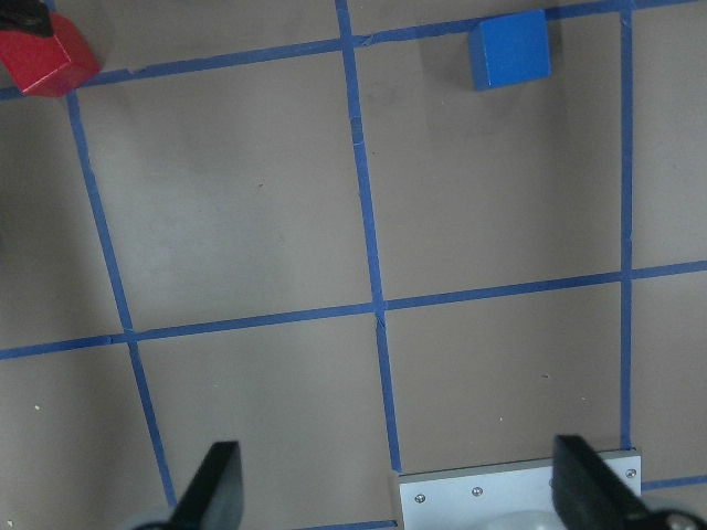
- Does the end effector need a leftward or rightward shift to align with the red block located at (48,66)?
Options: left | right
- left
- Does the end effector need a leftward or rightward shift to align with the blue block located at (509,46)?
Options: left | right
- right
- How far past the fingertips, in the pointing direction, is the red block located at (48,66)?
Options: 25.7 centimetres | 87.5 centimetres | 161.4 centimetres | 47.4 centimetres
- 25.7 centimetres
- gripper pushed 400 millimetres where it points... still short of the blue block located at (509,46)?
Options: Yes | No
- No
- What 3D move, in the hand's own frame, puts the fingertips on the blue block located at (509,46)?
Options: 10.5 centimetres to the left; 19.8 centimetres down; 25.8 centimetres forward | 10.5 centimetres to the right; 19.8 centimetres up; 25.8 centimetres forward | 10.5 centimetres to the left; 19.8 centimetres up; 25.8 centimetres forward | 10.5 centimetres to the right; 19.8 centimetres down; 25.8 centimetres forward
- 10.5 centimetres to the right; 19.8 centimetres up; 25.8 centimetres forward
